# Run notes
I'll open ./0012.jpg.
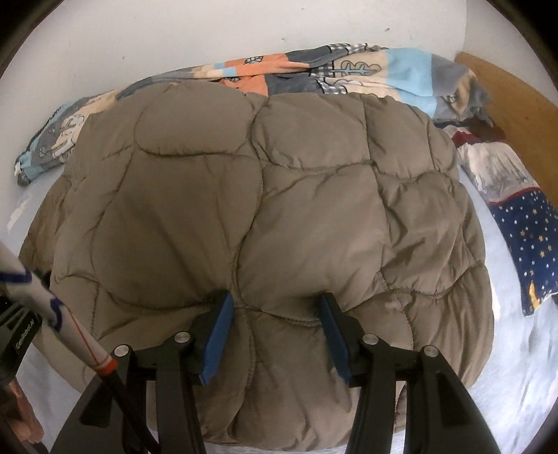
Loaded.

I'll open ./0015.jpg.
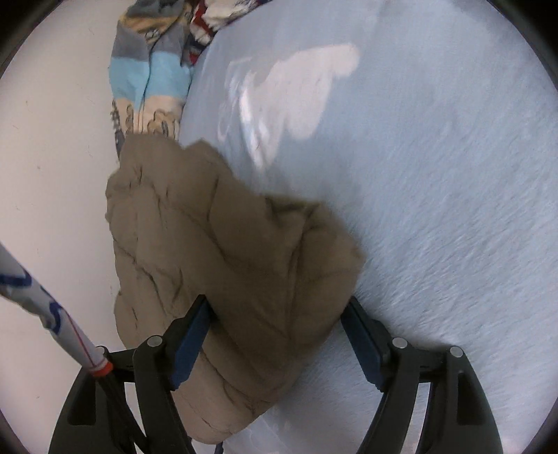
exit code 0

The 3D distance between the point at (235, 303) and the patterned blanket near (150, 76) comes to 54.2 centimeters.
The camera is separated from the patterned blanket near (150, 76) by 32.6 centimeters.
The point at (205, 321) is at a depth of 11.0 centimeters.
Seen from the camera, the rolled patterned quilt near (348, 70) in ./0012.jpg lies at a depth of 39.8 centimeters.
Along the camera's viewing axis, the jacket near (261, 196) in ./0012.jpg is 13.5 centimeters out.
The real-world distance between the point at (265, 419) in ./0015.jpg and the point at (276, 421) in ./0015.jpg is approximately 2.2 centimeters.
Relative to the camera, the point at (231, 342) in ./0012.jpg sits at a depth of 10.4 centimeters.
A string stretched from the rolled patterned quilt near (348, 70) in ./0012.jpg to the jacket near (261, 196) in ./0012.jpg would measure 52.7 centimeters.
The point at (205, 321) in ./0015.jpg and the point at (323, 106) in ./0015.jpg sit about 14.5 centimeters from each other.
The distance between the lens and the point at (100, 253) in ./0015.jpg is 88.9 centimeters.
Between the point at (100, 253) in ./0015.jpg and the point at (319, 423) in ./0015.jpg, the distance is 125.5 centimeters.
